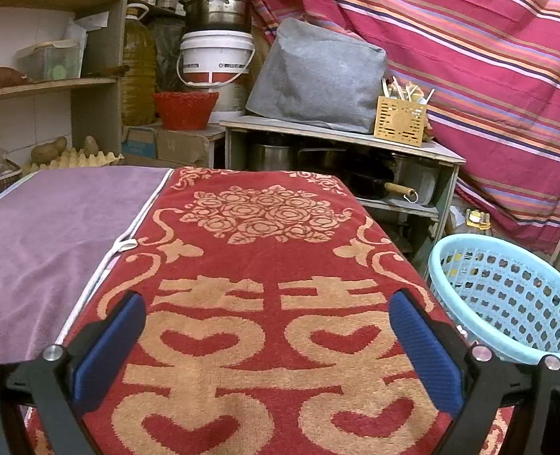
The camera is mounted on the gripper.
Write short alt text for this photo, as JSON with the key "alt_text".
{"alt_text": "A gripper's two blue-padded fingers over a red cloth with a golden pattern, with shelves and household items behind"}

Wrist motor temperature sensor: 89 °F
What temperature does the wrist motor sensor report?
The wrist motor sensor reports 89 °F.

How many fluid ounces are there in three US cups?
Three US cups hold 24 US fluid ounces.

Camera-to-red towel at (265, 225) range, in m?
0.393 metres.

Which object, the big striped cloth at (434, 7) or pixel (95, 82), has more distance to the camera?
The big striped cloth at (434, 7).

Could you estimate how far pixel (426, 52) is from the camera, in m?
0.914 metres.

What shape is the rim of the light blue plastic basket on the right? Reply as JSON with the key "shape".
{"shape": "round"}

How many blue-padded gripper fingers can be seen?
Two fingers

